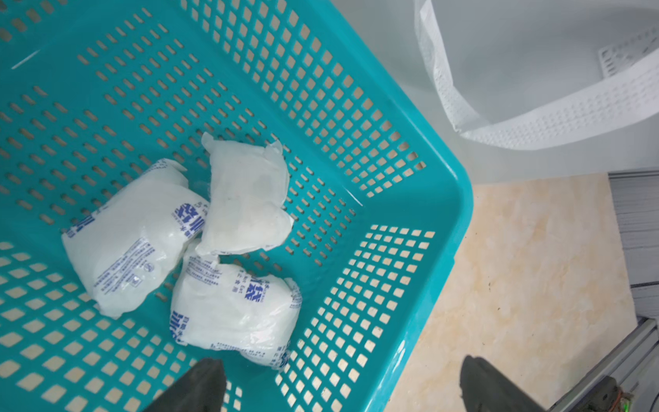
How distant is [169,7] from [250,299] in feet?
0.792

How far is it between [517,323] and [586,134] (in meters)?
0.339

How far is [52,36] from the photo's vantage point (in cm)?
19.4

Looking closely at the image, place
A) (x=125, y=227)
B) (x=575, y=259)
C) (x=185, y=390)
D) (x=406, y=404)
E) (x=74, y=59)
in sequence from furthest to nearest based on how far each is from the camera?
(x=575, y=259) → (x=406, y=404) → (x=74, y=59) → (x=125, y=227) → (x=185, y=390)

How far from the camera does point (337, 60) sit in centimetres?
19.0

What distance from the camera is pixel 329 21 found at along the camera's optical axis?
175 mm

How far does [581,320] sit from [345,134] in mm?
521

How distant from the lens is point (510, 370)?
35.3cm

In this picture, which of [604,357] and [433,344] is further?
[604,357]

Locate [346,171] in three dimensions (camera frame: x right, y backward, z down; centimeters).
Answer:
(1.8, -27.2, -3.3)

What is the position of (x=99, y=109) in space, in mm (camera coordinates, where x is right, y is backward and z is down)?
(-178, -207, -70)

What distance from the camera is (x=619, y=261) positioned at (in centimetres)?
49.8

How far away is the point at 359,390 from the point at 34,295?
20.6 cm

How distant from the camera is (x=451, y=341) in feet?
1.045

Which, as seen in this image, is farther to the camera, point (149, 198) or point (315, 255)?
point (315, 255)

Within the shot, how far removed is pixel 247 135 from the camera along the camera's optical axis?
251 mm

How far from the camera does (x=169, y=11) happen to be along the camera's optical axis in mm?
231

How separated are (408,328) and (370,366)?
0.035 m

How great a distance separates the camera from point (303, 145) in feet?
0.874

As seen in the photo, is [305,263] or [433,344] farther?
[433,344]

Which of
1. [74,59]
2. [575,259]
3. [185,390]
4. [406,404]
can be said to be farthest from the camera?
[575,259]

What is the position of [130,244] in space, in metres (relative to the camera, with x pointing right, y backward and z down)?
(-0.133, -0.176, 0.025)

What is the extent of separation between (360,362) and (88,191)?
236 millimetres
